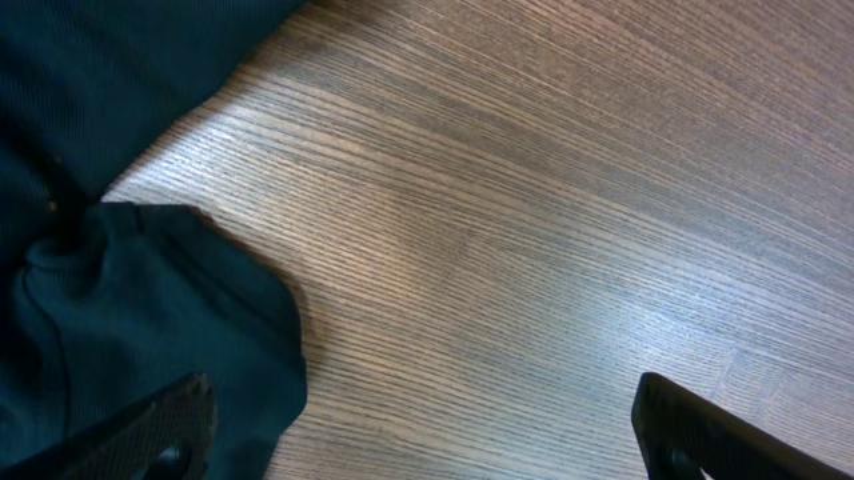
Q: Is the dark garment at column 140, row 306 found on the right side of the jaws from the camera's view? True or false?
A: false
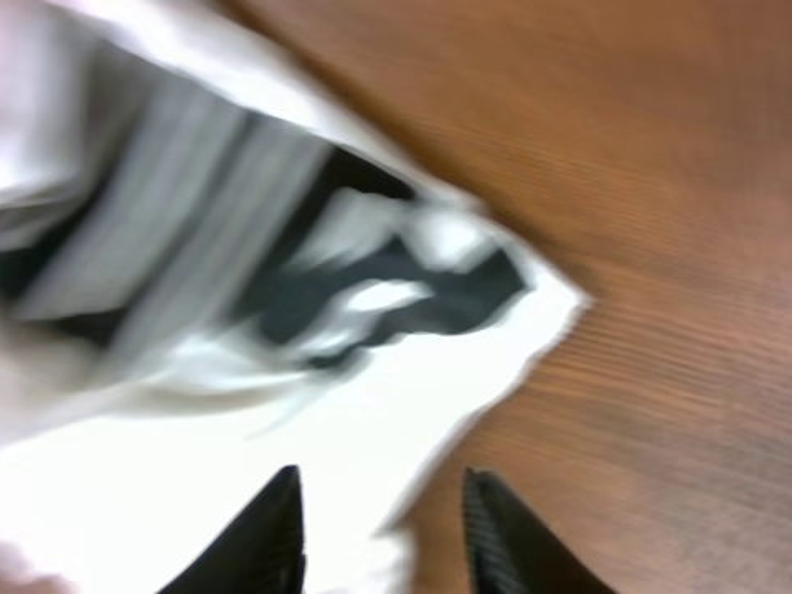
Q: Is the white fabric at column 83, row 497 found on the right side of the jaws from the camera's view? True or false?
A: false
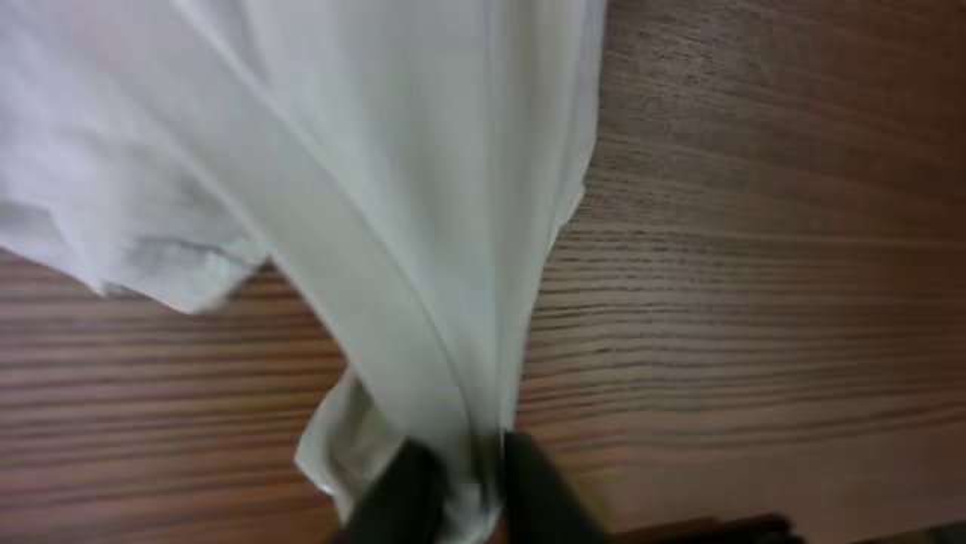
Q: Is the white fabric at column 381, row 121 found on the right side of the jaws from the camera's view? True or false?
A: false
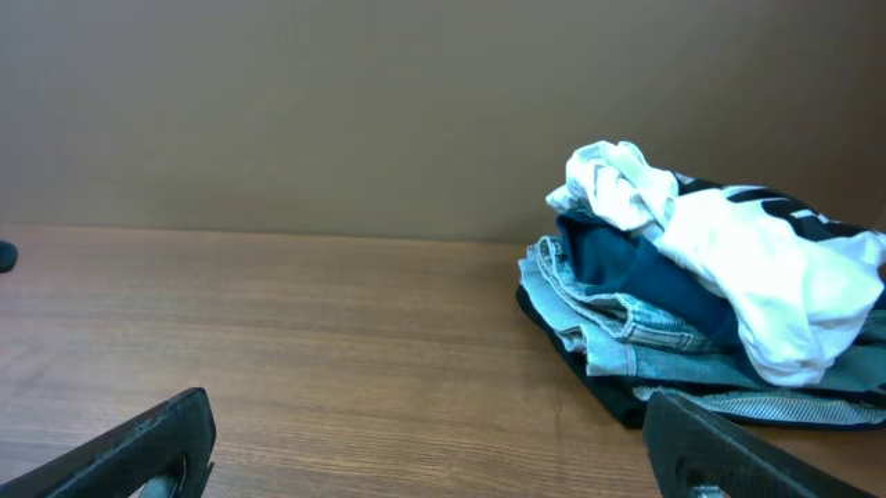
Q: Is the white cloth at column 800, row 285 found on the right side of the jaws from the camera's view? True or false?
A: true
